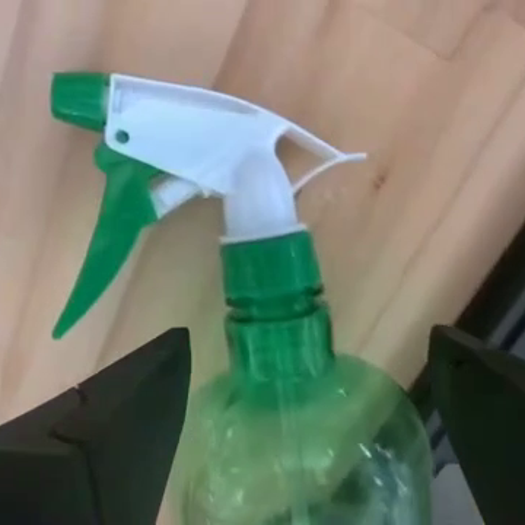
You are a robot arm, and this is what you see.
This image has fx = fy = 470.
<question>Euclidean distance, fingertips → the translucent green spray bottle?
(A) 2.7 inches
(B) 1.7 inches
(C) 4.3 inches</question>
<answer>(B)</answer>
